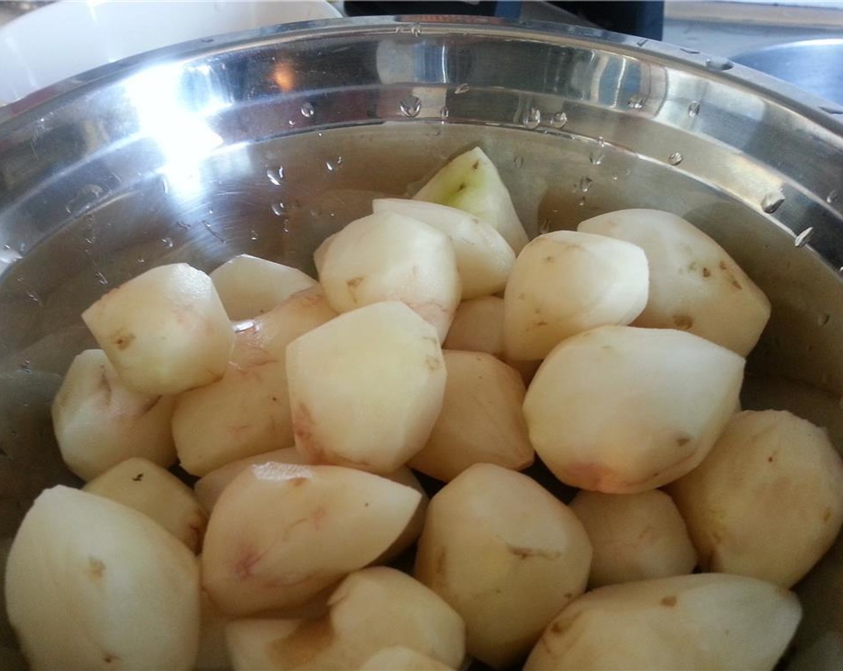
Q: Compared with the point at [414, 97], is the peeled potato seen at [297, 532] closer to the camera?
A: Yes.
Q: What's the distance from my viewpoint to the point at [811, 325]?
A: Approx. 17.7 inches.
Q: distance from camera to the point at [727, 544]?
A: Approx. 15.2 inches.
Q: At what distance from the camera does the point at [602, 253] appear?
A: Approx. 16.0 inches.
